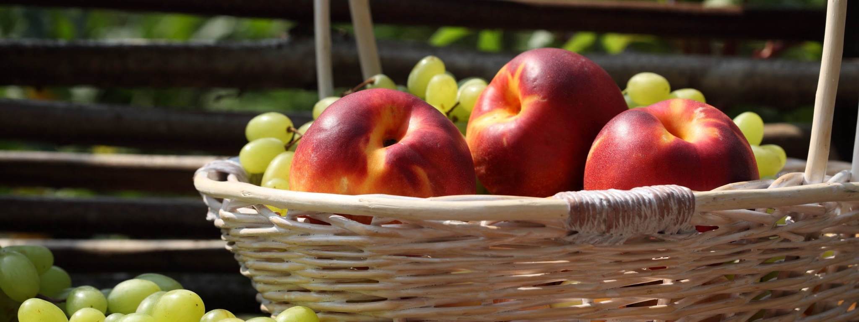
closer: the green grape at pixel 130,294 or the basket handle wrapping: basket handle wrapping
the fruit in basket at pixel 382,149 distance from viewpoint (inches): 12.7
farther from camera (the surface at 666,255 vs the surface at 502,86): surface at 502,86
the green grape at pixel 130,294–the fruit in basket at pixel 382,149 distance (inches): 5.0
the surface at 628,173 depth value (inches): 12.6
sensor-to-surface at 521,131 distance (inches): 13.9
